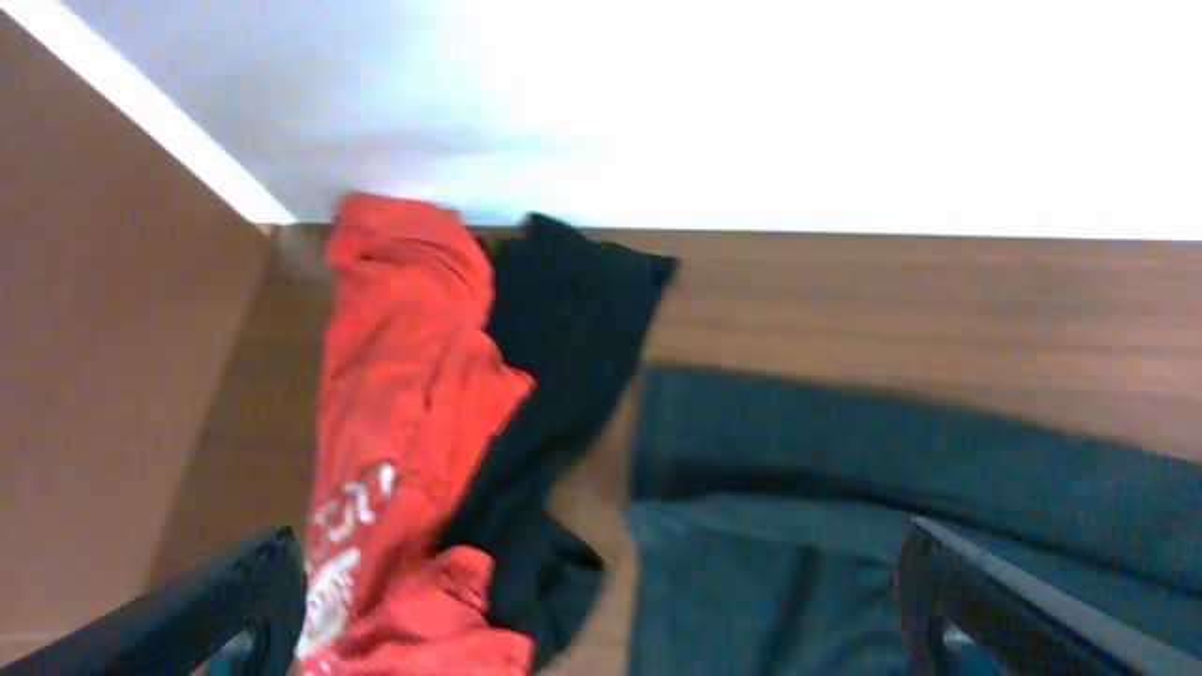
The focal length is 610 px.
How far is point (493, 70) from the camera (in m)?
0.46
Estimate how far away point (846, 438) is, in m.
0.52
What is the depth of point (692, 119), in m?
0.48
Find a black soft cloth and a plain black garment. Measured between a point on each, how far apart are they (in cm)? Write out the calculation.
Black soft cloth: pixel (1082, 506), depth ~ 47.1 cm
Plain black garment: pixel (577, 284), depth ~ 59.7 cm
Difference in the image plane ~ 44.0 cm
Depth difference = 59.7 - 47.1 = 12.6 cm
Distance = sqrt(difference in the image plane**2 + depth difference**2) = sqrt(44.0**2 + 12.6**2) = 45.8 cm
